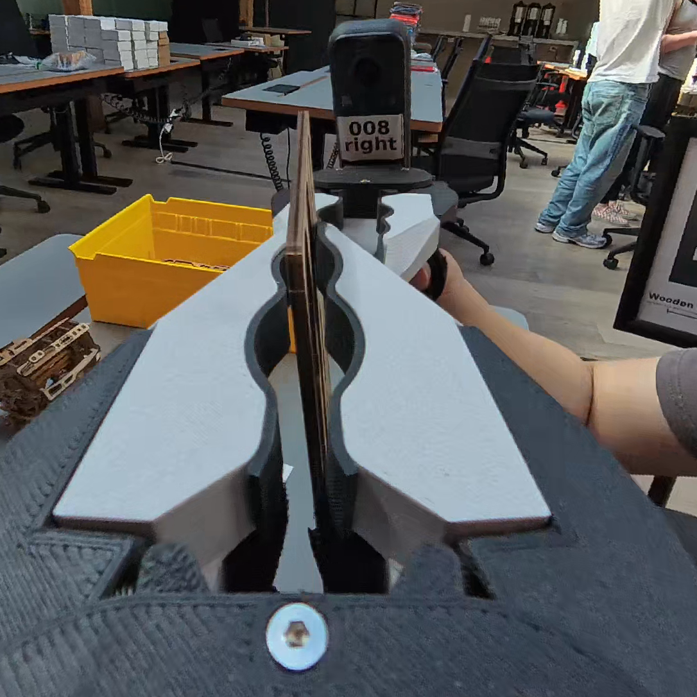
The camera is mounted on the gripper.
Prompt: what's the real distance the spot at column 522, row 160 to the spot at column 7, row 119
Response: Approximately 4.18 meters.

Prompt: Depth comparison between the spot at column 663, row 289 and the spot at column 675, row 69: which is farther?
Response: The spot at column 675, row 69 lies farther out.

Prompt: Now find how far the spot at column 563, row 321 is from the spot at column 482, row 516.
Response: Around 2.44 meters, point to point.

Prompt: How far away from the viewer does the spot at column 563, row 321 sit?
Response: Roughly 2.33 meters.

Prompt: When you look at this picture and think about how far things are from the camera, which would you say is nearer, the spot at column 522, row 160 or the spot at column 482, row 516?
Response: The spot at column 482, row 516, by the look of it.

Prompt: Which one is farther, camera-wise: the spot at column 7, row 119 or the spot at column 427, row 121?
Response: That's the spot at column 7, row 119.

